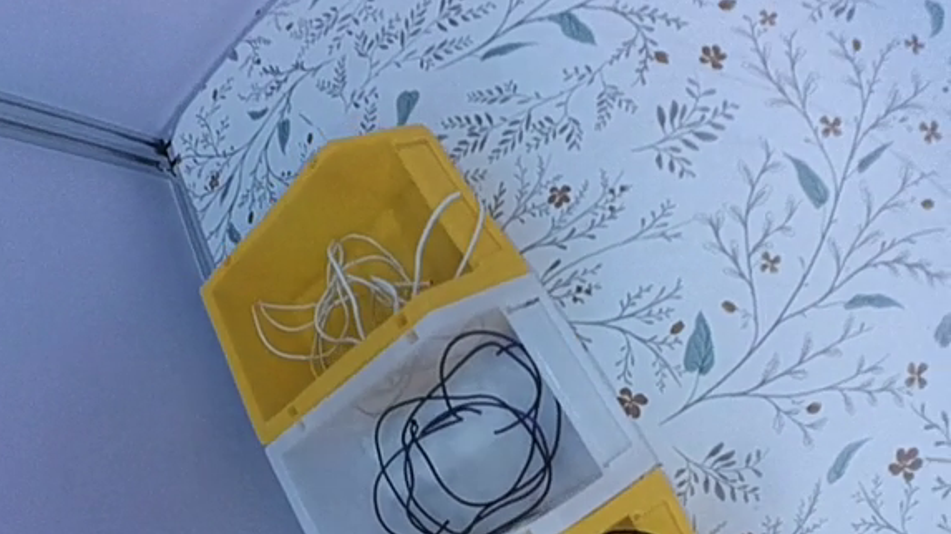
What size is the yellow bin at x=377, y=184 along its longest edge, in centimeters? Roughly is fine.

The real-world length of the yellow bin at x=377, y=184 comes to approximately 18 centimetres.

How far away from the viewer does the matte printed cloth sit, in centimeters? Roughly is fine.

In camera coordinates, the matte printed cloth has a depth of 28 centimetres.

